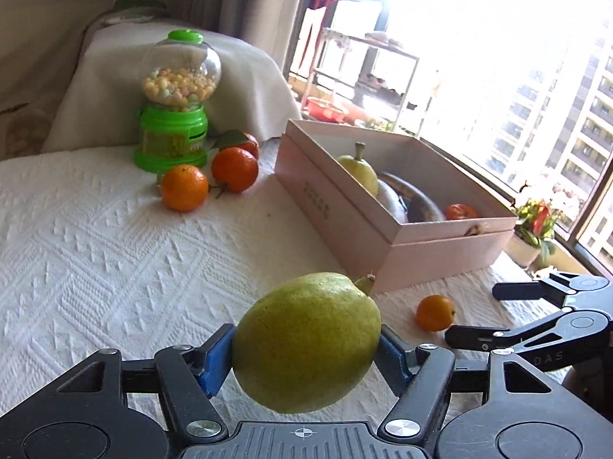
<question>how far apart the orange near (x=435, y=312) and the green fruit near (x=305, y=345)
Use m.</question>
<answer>0.156 m.</answer>
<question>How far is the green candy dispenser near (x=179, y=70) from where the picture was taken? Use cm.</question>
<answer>28.4 cm.</answer>
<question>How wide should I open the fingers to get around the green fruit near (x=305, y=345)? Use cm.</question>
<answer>5.7 cm.</answer>
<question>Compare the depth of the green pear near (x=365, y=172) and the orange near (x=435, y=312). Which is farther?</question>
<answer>The green pear.</answer>
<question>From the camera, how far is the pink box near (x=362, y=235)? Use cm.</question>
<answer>25.3 cm.</answer>
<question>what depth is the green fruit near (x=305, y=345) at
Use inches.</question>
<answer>4.4 in.</answer>
